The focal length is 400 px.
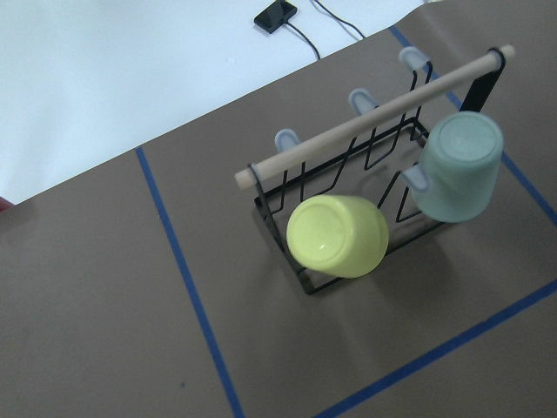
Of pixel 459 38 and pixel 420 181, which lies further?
pixel 459 38

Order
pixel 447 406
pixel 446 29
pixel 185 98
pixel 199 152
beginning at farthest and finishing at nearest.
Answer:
pixel 185 98 > pixel 446 29 > pixel 199 152 > pixel 447 406

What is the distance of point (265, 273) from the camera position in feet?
1.545

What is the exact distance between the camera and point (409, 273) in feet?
1.486

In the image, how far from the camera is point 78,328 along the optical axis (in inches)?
18.50

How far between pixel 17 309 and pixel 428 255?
1.613 feet

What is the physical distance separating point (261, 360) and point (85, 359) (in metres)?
0.200

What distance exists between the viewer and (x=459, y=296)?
1.436 ft

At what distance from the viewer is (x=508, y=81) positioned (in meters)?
0.538

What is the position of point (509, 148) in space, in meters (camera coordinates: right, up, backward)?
(0.286, 0.077, -0.499)

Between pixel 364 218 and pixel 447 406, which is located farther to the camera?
pixel 447 406

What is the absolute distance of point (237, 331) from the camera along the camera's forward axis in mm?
449

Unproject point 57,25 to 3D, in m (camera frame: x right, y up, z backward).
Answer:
(-0.454, 0.379, -0.823)

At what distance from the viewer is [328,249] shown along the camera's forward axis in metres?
0.313

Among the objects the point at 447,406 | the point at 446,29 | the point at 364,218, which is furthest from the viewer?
the point at 446,29

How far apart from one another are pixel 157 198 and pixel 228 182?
95mm

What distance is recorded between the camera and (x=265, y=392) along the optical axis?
1.382 ft

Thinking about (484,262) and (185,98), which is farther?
(185,98)

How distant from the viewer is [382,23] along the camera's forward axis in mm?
736

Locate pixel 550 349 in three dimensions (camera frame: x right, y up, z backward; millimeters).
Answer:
(276, -141, -408)

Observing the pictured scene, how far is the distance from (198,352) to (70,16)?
2.487 feet

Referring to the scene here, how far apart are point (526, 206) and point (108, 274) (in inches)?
19.79

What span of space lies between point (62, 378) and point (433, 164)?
44.9 cm
